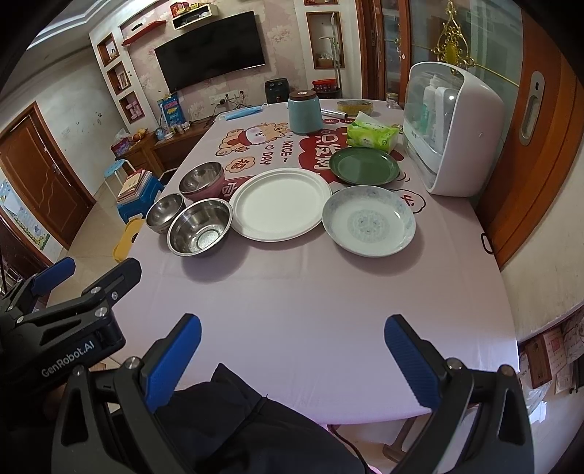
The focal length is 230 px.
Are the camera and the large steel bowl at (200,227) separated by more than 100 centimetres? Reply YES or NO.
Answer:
NO
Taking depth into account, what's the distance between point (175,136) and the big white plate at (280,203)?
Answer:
223.4 centimetres
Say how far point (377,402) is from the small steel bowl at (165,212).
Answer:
58.5 centimetres
